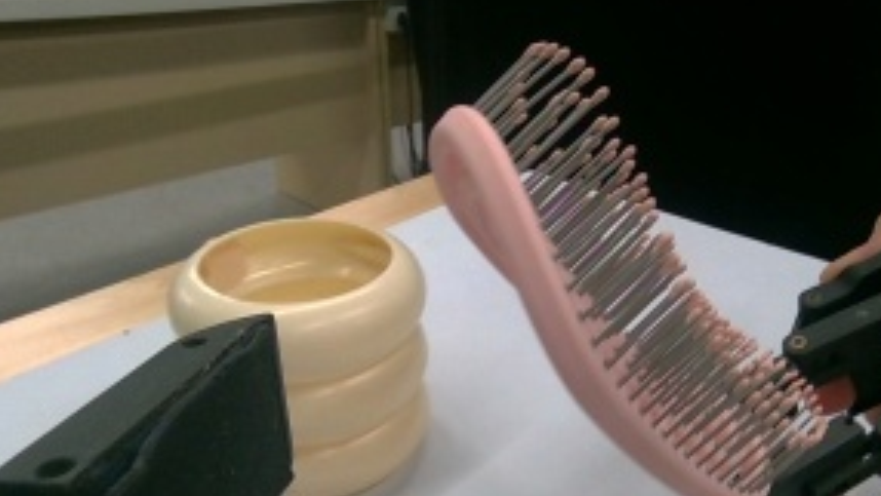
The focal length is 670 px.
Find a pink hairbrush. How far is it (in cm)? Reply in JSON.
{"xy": [691, 395], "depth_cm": 14.8}
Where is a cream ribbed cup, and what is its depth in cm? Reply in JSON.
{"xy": [324, 272], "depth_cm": 32.3}
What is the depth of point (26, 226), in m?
2.002
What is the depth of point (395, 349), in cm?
27.9
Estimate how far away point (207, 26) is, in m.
1.461
